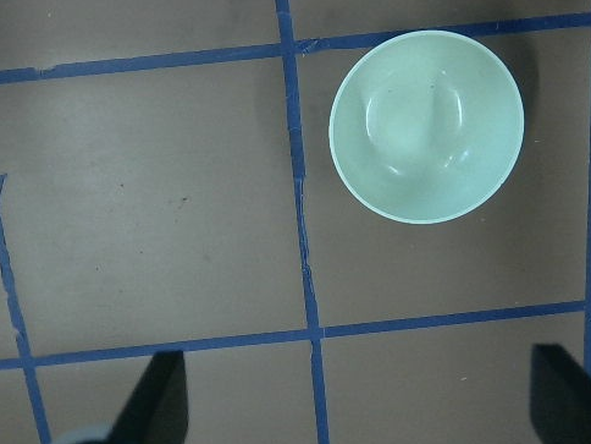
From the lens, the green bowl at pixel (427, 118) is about 44.6 centimetres away.
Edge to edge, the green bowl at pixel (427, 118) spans 13.5 centimetres.
